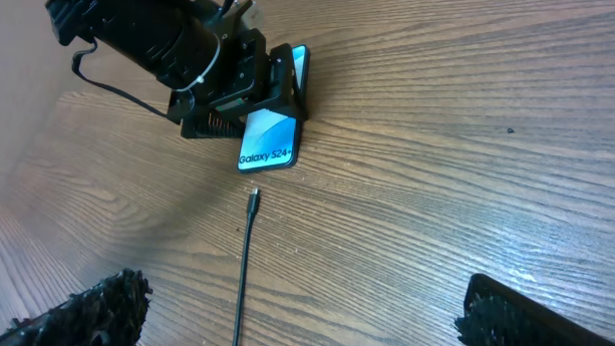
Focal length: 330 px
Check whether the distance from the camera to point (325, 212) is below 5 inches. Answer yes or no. No.
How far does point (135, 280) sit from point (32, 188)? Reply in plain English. Just about 30.3 inches.
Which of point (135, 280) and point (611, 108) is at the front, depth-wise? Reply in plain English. Point (135, 280) is nearer.
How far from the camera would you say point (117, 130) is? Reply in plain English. Looks like 22.2 inches.
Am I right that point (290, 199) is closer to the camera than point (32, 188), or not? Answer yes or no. Yes.
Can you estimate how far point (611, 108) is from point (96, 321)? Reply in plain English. I'd say 11.8 inches.
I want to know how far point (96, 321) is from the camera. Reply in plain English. Estimated at 2.9 inches.
